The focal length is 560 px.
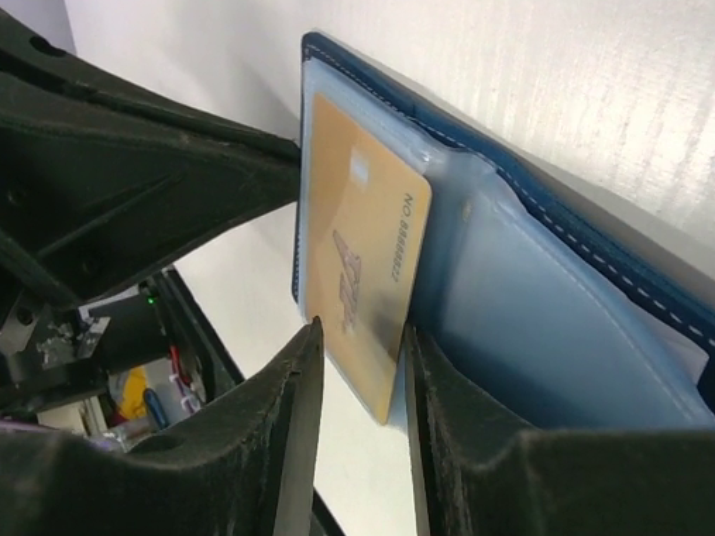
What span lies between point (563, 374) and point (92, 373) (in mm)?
444

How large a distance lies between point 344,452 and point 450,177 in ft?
0.524

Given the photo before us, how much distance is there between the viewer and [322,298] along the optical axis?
179mm

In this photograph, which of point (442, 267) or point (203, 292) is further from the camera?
point (203, 292)

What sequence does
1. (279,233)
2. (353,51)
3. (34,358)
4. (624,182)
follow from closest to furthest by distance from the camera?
(624,182)
(353,51)
(279,233)
(34,358)

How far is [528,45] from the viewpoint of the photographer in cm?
9.7

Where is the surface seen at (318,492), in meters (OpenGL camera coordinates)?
(-0.020, -0.117, -0.290)

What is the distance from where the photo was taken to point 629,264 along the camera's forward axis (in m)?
0.087

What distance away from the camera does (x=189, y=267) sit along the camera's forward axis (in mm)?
396

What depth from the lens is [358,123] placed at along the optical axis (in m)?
0.134

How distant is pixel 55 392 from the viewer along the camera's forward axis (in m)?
0.437

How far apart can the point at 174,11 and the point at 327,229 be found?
17.2 cm

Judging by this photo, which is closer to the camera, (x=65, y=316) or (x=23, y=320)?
(x=23, y=320)

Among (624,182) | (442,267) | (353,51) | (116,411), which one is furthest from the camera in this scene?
(116,411)

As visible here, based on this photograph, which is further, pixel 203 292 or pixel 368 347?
pixel 203 292

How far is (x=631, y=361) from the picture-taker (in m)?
0.086

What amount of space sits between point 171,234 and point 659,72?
0.145 metres

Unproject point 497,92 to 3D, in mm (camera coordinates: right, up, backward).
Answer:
(27, 34, -107)

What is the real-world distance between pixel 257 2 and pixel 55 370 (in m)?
0.360

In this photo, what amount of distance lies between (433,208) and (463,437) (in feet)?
0.192

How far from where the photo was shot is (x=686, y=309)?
80 mm

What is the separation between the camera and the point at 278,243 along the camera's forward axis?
9.17 inches

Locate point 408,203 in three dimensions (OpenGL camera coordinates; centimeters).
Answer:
(1.2, 1.4, -12.4)
